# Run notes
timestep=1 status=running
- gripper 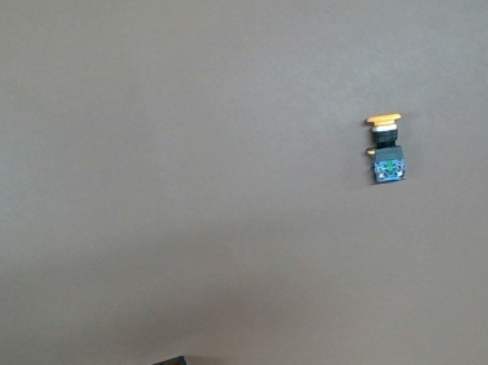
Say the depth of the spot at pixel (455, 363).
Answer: The camera is 61.3 centimeters from the spot at pixel (455, 363).
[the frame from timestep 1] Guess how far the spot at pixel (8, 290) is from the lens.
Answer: Close to 65.7 centimeters.
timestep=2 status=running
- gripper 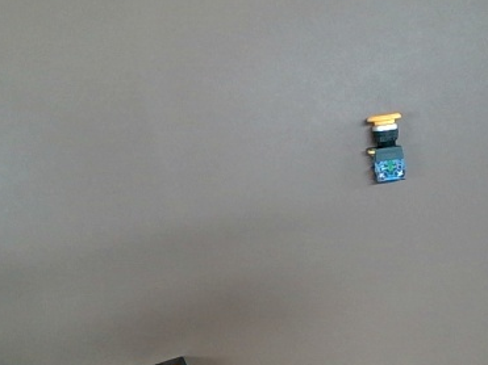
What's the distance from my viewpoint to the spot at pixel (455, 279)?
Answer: Close to 60.5 centimeters.
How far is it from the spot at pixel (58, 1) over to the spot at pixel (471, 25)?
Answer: Roughly 47.9 centimeters in a straight line.
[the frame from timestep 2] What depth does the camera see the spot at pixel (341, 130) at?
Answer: Looks like 60.7 centimeters.
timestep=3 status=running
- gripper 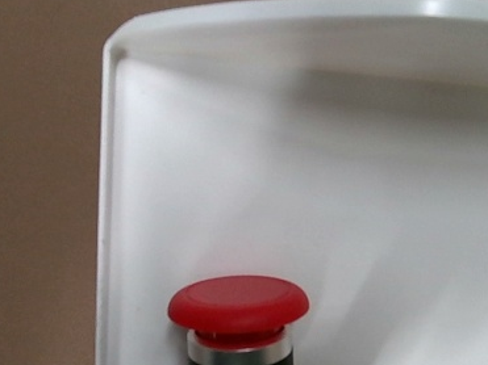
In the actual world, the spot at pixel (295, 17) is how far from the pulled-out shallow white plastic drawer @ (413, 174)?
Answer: They're about 8.0 centimeters apart.
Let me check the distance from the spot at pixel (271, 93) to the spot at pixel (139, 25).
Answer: It comes to 4.4 centimeters.
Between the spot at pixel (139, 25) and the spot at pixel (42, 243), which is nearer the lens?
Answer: the spot at pixel (139, 25)
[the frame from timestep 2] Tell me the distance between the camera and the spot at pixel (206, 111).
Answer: Estimated at 62.0 centimeters.
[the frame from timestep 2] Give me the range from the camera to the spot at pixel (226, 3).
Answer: About 60.9 centimeters.
